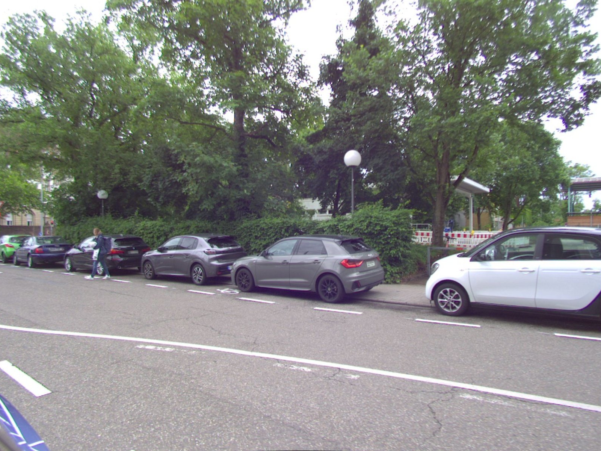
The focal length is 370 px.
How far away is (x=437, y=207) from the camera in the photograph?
13783 mm

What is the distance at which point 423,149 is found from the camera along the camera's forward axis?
15655 millimetres

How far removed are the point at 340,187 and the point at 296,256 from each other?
841 centimetres

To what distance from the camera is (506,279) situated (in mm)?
6143

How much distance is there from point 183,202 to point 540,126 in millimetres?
15098

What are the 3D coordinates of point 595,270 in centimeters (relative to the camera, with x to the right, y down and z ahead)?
(431, 65, 546)

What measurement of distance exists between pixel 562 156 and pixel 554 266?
43.7 meters

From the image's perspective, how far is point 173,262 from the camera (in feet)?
37.3

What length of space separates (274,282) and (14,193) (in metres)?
61.1

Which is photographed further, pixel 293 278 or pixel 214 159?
pixel 214 159

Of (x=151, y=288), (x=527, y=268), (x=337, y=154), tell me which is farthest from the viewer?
(x=337, y=154)

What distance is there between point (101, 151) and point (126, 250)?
12.3 m

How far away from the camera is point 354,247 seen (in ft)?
28.3

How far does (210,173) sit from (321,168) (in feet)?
15.9

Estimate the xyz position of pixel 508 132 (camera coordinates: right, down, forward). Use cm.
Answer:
(840, -365, 1506)

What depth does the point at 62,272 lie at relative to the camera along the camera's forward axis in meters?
15.1

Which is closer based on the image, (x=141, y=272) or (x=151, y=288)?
(x=151, y=288)

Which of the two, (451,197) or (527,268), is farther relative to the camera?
(451,197)

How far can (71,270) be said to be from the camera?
49.4 feet

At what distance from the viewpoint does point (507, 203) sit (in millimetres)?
42047

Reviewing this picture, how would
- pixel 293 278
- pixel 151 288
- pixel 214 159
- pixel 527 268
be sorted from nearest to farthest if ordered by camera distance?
pixel 527 268
pixel 293 278
pixel 151 288
pixel 214 159

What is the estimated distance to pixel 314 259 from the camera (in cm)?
811

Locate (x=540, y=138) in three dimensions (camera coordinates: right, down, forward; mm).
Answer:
(8601, -3016, 13358)
